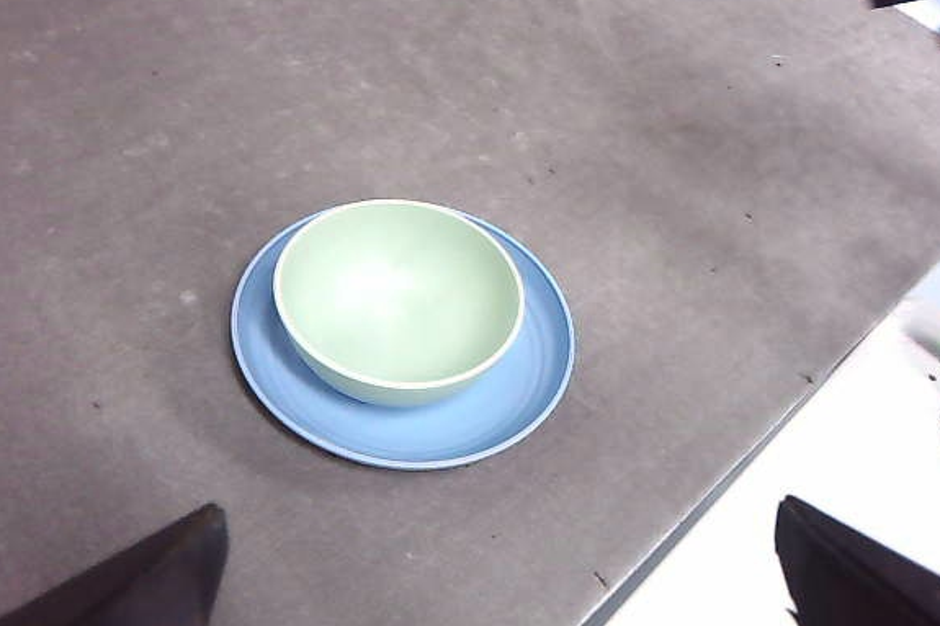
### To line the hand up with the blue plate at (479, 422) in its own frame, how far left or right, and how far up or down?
Move 0.015 meters left and 0.120 meters down.

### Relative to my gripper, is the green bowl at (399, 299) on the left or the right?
Confirmed: left.

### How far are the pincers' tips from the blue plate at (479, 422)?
Distance is 0.301 meters.

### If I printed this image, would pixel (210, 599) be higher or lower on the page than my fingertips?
In the image, pixel (210, 599) appears lower than the fingertips.

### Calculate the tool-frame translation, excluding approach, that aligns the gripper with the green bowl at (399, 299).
Go 0.067 meters left and 0.066 meters down.

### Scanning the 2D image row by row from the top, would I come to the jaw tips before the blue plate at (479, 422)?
No.

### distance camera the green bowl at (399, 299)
Depth: 0.463 meters.

